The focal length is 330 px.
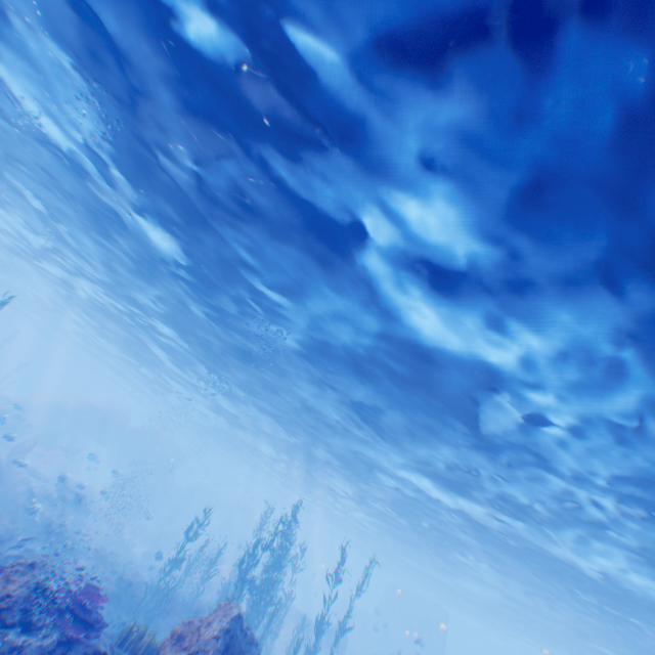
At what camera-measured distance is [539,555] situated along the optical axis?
714 inches

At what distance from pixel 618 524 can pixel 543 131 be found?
48.0 feet

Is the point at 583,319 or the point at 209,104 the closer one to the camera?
the point at 583,319

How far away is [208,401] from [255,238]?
24.2 meters

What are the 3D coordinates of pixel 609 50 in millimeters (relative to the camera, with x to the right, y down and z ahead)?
(3757, -3688, 4363)

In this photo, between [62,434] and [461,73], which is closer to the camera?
[461,73]

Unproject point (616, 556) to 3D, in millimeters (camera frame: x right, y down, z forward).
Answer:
(12380, 9794, 14023)

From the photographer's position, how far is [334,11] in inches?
216

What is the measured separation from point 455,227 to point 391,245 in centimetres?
164

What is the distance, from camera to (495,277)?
7512 millimetres

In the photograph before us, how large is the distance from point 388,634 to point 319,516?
614 inches

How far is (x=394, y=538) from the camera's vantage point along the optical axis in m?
34.3

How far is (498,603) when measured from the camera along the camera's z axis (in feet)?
105

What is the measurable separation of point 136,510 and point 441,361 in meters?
37.5

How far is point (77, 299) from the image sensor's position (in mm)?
27359

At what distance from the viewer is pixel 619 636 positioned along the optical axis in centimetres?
2136

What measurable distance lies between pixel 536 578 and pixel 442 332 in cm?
2240

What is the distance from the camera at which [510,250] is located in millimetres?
6898

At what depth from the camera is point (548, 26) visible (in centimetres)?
447

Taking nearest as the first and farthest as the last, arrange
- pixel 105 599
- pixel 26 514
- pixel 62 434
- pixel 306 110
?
pixel 306 110, pixel 105 599, pixel 26 514, pixel 62 434

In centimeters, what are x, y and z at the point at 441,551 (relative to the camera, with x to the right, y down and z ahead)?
(985, 1930, 2827)

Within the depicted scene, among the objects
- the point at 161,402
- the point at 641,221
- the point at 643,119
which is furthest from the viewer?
the point at 161,402

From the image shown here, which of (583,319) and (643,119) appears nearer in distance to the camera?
(643,119)
